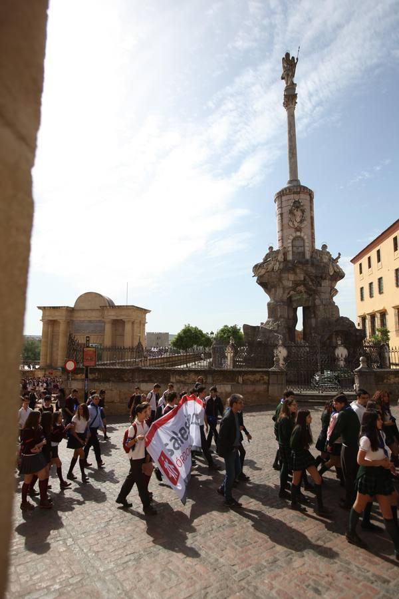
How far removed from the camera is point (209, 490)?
6.73 m

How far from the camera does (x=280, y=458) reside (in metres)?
6.79

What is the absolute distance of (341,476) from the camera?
6.85 m

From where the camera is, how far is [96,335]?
38750 mm

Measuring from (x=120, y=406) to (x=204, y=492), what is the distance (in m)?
10.3

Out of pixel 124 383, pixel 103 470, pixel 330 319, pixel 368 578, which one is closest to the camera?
pixel 368 578

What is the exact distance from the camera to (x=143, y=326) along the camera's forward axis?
40.9m

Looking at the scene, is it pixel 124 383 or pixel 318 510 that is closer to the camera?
pixel 318 510

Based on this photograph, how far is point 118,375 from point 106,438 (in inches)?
223

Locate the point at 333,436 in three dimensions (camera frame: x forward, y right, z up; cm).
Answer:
(595, 224, -229)

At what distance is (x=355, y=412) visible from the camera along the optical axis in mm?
6027

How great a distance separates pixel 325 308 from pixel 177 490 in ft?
74.7

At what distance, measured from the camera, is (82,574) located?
4.10 m

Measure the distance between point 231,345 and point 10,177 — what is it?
726 inches

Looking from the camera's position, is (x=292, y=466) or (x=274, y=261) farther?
(x=274, y=261)

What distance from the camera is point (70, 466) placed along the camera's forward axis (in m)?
7.45

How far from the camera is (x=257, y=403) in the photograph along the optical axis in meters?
16.1

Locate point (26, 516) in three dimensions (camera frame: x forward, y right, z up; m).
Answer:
(5.64, -2.73, -3.44)

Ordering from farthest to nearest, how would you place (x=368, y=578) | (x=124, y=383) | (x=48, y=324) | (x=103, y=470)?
(x=48, y=324), (x=124, y=383), (x=103, y=470), (x=368, y=578)

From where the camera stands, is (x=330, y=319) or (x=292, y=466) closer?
(x=292, y=466)

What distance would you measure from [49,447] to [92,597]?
3287mm

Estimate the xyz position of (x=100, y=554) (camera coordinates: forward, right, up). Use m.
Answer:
(4.52, -1.25, -3.23)

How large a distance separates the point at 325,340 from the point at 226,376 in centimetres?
1108
